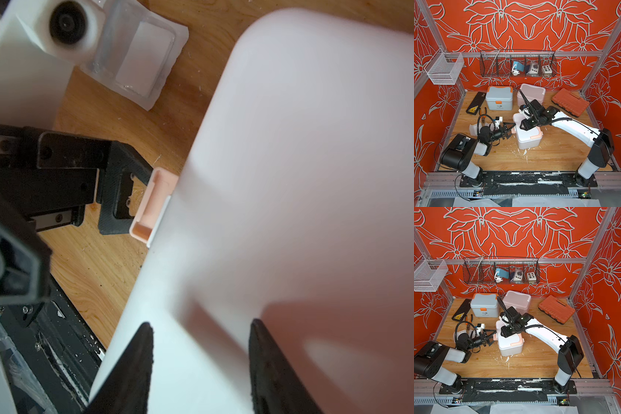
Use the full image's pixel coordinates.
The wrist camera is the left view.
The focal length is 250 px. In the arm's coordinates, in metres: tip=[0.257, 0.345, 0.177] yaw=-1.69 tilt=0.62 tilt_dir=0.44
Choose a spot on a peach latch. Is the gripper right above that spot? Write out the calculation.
Peach latch: at (152, 203)
Going straight down, the gripper lands at: (211, 324)
Error right in the image ≈ -0.046 m
Error up in the image ≈ 0.047 m
Image right, in the arm's axes = (cos(yaw), sin(yaw)) = (cos(-1.69), sin(-1.69)) = (-0.119, -0.993)
Image up, in the arm's axes = (-sin(yaw), cos(yaw)) = (0.993, -0.119)
Move = error right · image right + error up · image up = -0.046 · (-0.119, -0.993) + 0.047 · (0.993, -0.119) = (0.052, 0.040) m
Target = tip + move = (0.257, 0.345) + (0.052, 0.040) = (0.309, 0.385) m
Distance to move = √(0.052² + 0.040²) = 0.066 m
Lined up (within 0.02 m)? 0.066 ≥ 0.02, so no
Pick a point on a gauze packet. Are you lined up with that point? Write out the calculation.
Gauze packet: at (140, 59)
Going straight down, the gripper lands at: (211, 324)
Error right in the image ≈ -0.142 m
Error up in the image ≈ 0.211 m
Image right, in the arm's axes = (cos(yaw), sin(yaw)) = (cos(-1.69), sin(-1.69)) = (-0.119, -0.993)
Image up, in the arm's axes = (-sin(yaw), cos(yaw)) = (0.993, -0.119)
Move = error right · image right + error up · image up = -0.142 · (-0.119, -0.993) + 0.211 · (0.993, -0.119) = (0.226, 0.116) m
Target = tip + move = (0.257, 0.345) + (0.226, 0.116) = (0.483, 0.461) m
Distance to move = √(0.226² + 0.116²) = 0.254 m
Lined up (within 0.02 m)? 0.254 ≥ 0.02, so no
